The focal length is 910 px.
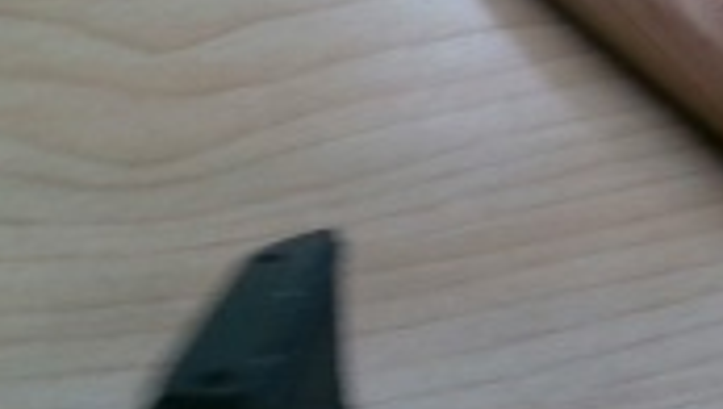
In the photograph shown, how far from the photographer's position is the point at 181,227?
0.14 m

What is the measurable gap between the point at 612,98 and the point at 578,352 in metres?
0.05

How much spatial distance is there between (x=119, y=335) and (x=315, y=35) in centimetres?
6.4

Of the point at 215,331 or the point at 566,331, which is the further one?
the point at 566,331

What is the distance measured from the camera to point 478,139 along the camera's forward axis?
0.15 meters

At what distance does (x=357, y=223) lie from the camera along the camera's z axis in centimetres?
13.8

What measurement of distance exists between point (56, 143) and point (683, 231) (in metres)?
0.10

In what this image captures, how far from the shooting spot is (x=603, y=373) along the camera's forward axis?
0.12 m

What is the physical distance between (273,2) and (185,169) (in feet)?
0.13

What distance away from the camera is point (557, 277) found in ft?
0.43

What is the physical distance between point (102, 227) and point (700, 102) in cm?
9.5

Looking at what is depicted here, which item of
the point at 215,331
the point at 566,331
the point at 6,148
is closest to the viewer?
the point at 215,331

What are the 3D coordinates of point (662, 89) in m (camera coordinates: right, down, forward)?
(0.053, -0.020, 0.156)

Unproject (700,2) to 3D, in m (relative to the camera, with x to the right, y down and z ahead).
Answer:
(0.056, -0.033, 0.146)

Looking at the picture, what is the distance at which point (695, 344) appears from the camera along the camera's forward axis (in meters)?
0.12

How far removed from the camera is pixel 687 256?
0.442 ft

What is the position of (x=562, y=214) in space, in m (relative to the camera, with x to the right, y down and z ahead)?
(0.031, 0.002, 0.140)

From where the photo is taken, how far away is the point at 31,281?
132mm

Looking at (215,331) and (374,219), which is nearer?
(215,331)

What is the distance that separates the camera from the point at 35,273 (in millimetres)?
133

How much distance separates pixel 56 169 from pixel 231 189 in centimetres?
2.6

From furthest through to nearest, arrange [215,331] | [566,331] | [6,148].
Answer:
[6,148] > [566,331] > [215,331]
